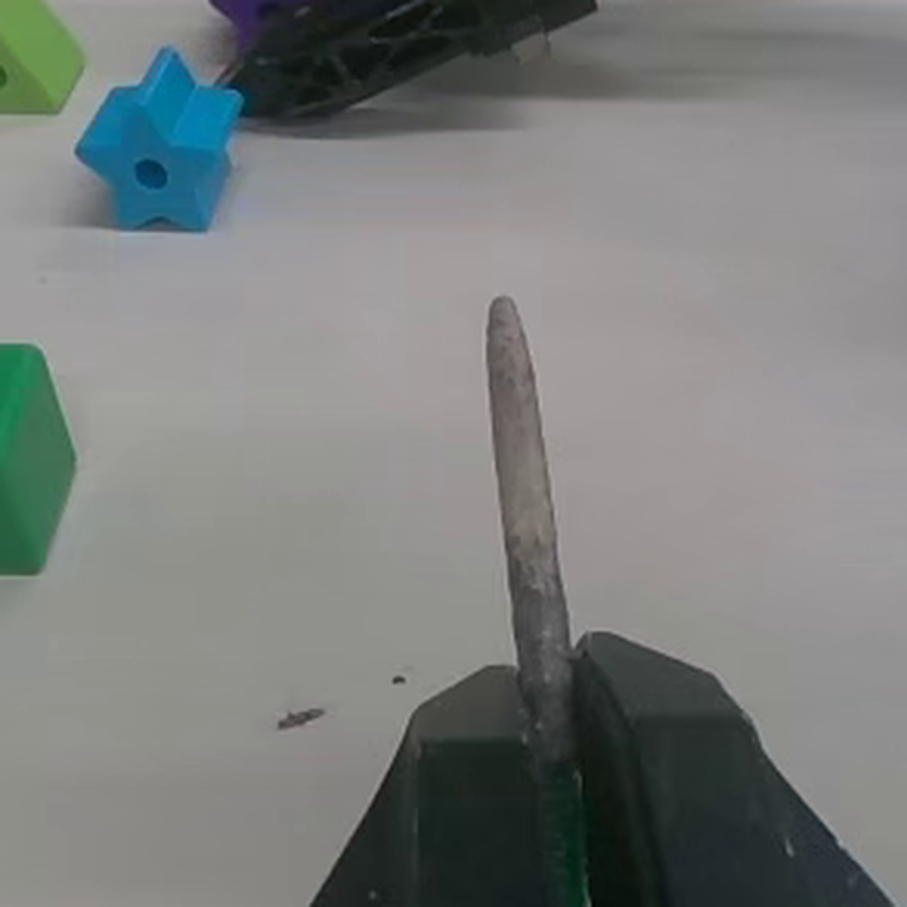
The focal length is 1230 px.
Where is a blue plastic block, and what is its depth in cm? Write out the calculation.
Position in the image: (156, 137)
Edges: (115, 225), (206, 88)
Size in the image = sqrt((206 - 115)^2 + (225 - 88)^2) = 164 px
Physical size: about 3.8 cm
Depth = focal length * physical size / size in the image = 1230 * 3.8 / 164 = 28.5 cm
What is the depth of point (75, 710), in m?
0.195
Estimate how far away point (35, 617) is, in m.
0.208
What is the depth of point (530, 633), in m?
0.097
